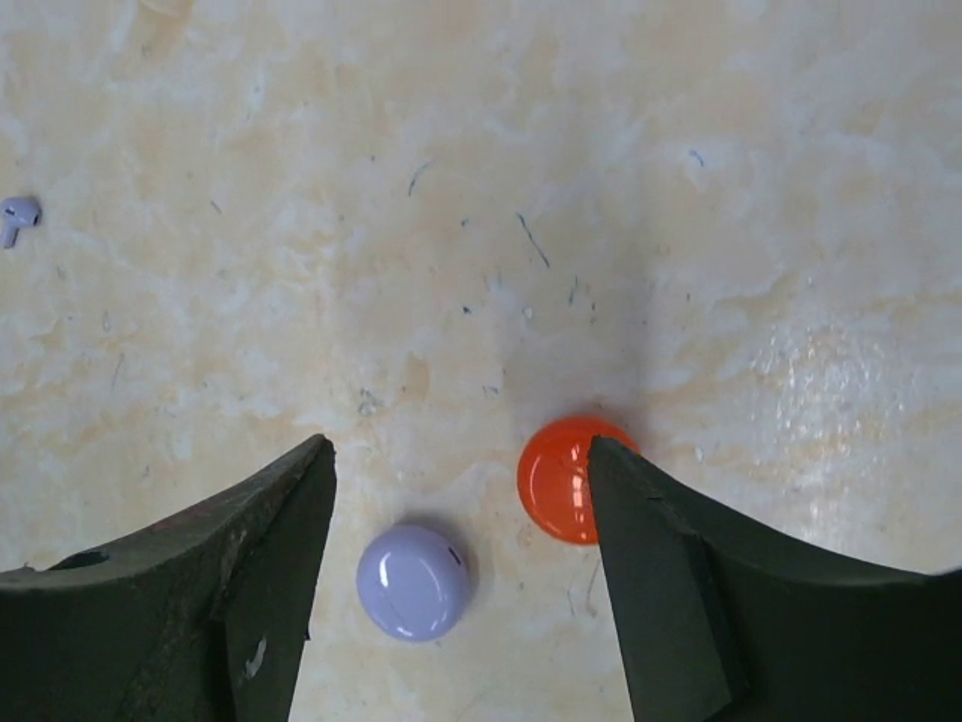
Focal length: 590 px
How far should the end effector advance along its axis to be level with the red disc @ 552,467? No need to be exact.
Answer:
3 cm ahead.
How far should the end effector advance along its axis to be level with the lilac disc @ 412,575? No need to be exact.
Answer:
1 cm ahead.
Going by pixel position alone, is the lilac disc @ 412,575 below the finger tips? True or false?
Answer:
True.
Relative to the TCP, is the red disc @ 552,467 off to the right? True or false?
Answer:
true
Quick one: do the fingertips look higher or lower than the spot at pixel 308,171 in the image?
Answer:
In the image, the fingertips appear lower than the spot at pixel 308,171.
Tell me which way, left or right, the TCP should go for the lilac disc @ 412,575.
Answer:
Left, that's it.
